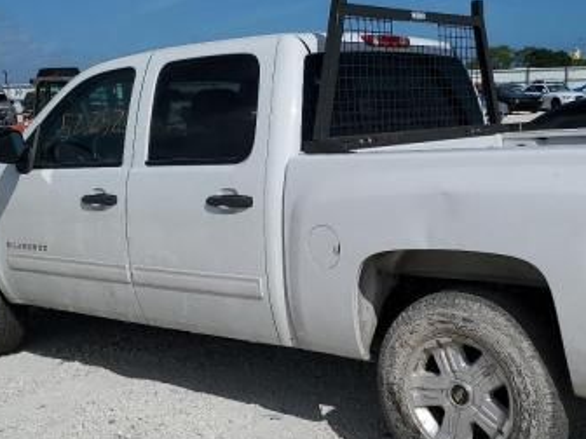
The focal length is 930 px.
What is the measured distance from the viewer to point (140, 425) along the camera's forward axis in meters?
4.86

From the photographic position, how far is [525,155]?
11.2ft

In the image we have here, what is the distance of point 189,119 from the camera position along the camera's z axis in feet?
15.7

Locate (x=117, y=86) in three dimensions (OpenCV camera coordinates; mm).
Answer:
(-954, -728, 5230)

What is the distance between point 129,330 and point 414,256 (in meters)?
3.32

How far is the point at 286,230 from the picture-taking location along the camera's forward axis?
165 inches

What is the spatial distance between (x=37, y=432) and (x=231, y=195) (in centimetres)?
167

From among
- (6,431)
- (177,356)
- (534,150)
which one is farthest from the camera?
(177,356)

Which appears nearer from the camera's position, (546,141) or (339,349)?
(339,349)

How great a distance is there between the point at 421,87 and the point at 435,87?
124 mm

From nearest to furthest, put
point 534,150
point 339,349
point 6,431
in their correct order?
point 534,150 < point 339,349 < point 6,431

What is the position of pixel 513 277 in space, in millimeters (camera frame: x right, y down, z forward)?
(891, 235, 3691)

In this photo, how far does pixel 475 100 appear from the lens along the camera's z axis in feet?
18.1

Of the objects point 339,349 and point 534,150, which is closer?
point 534,150

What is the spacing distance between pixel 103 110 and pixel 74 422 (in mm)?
1710

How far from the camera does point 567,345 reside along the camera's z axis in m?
3.37

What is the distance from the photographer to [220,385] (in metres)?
5.38

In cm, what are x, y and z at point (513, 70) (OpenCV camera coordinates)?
(1689, -1142, 7063)

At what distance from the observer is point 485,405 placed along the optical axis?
3.70 meters

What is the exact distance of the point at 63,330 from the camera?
6863 mm

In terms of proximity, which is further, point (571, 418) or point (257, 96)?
point (257, 96)

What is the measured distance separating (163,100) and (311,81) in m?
0.89

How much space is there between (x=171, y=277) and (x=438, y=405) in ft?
5.25
